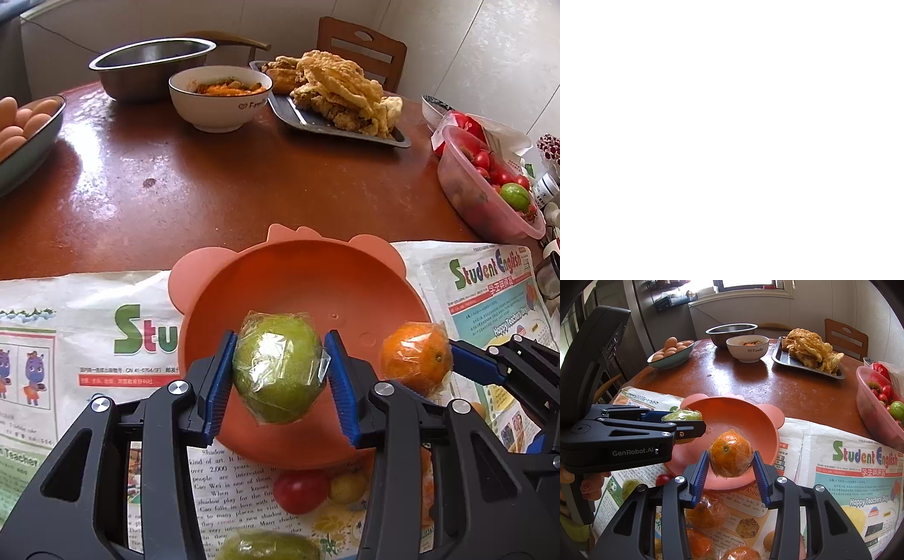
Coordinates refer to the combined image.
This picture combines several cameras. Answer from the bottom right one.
Give me the difference in range between point x=672, y=457 and point x=732, y=514, the first being farther. [centimeters] Tell me briefly. 3.9 cm behind.
In this photo, does point x=681, y=464 lie less than 21 cm from the point the shot was taken from? (Y/N) Y
Find the distance between the wrapped orange at x=731, y=453 and the camera. [centimeters] Tell me briefly. Roughly 9.4 cm.
Distance of the wrapped orange at x=731, y=453 relative to point x=796, y=436 (centimeters)? Answer in a sentence. It's about 11.3 cm.
Find the depth of point x=658, y=394. [centimeters] Tell me briefly. Around 27.3 cm.
distance camera point x=716, y=414
[centimeters] Tell me briefly. Roughly 19.8 cm.
Checking: how far is point x=776, y=444 from point x=658, y=394 (centimeters)? Tell me briefly. Somewhere around 27.2 cm.
